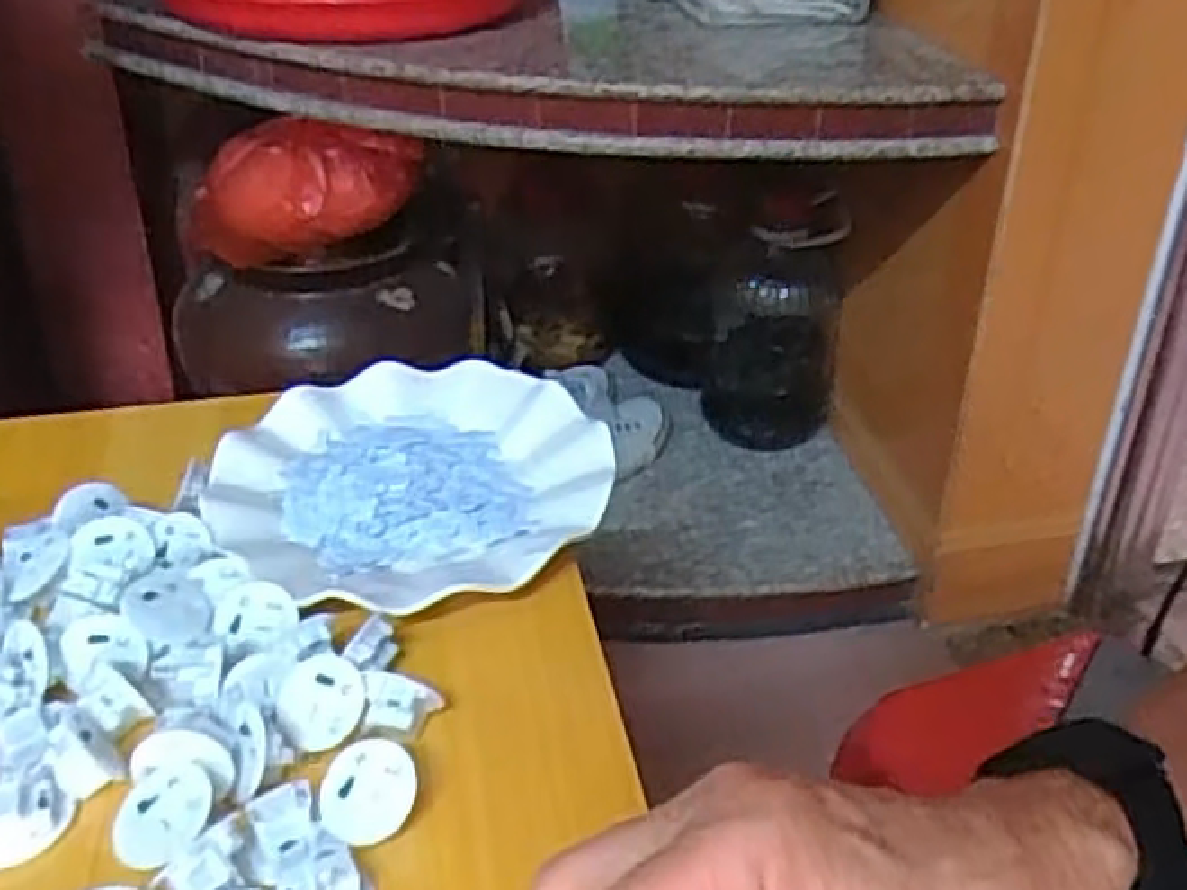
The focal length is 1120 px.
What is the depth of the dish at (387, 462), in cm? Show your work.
Edges: (202, 521), (610, 431)
Actual size: about 20.2 cm
Size in pixels = sqrt((610 - 202)^2 + (521 - 431)^2) = 418 px
Distance from the camera = focal length * actual size / size in pixels = 1120 * 20.2 / 418 = 54.1 cm
